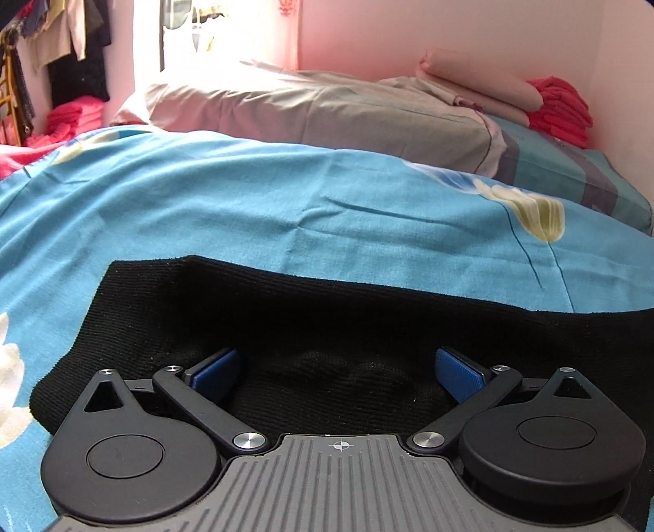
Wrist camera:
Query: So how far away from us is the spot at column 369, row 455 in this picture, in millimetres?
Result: 60 mm
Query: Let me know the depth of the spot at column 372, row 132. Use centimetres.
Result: 65.9 cm
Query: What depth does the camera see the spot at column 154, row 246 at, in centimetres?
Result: 19.5 cm
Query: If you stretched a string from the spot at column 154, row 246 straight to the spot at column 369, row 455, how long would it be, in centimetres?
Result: 20.6 cm
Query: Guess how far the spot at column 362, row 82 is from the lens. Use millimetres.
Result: 877 mm
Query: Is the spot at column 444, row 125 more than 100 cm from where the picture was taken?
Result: no
